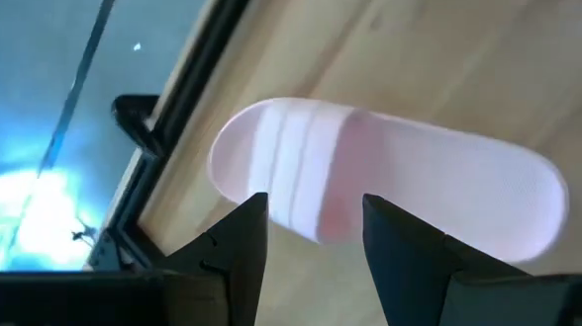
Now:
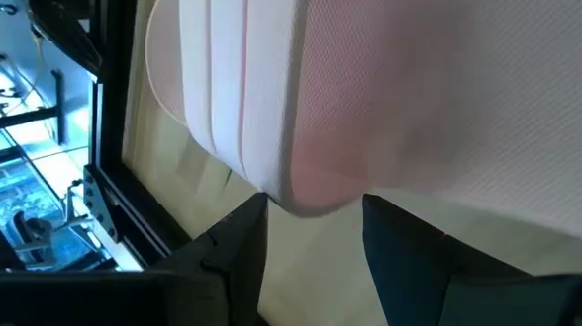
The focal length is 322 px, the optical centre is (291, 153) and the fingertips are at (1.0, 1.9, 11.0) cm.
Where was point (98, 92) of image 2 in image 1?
[147, 166]
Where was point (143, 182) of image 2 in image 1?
[157, 244]
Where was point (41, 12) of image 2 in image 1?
[121, 114]
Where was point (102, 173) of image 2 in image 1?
[123, 235]
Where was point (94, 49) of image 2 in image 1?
[154, 141]
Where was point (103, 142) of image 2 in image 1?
[132, 208]
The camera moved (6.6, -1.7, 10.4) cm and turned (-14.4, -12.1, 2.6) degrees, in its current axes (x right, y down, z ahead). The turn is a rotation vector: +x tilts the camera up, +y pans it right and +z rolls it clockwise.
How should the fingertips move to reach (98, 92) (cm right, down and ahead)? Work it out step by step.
Same point in image 1: (147, 166)
Lens distortion: small
Without the rotation = (147, 166) rotated by (14.4, 12.1, -2.6) degrees = (220, 90)
Disparity in x = 220 - 98 = 122 px
Pixels from centre = 220 - 291 = -71 px
Depth = (focal length × move right - pixels from centre × move ahead) / disparity = (322 × 6.6 - (-71) × 10.4) / 122 = (2125.2 - (-738.4)) / 122 = 2863.6 / 122 = 23.5 cm
Right of the camera ≈ -14.3 cm
Down from the camera ≈ -4.6 cm
Offset = (right, down, depth) - fingertips = (-14.3, -4.6, 23.5) - (1.0, 1.9, 11.0) = (-15.3, -6.5, 12.5) cm
Would closing now pinch that exact spot? no
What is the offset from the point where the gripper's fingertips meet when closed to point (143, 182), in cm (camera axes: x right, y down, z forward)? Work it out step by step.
Same point in image 1: (157, 244)
Lens distortion: small
Without the rotation = (157, 244) rotated by (14.4, 12.1, -2.6) degrees = (237, 162)
Disparity in x = 237 - 143 = 94 px
Pixels from centre = 237 - 291 = -54 px
Depth = (focal length × move right - pixels from centre × move ahead) / disparity = (322 × 6.6 - (-54) × 10.4) / 94 = (2125.2 - (-561.6)) / 94 = 2686.8 / 94 = 28.6 cm
Right of the camera ≈ -13.3 cm
Down from the camera ≈ 2.5 cm
Offset = (right, down, depth) - fingertips = (-13.3, 2.5, 28.6) - (1.0, 1.9, 11.0) = (-14.3, 0.6, 17.6) cm
Would closing now pinch that exact spot? no
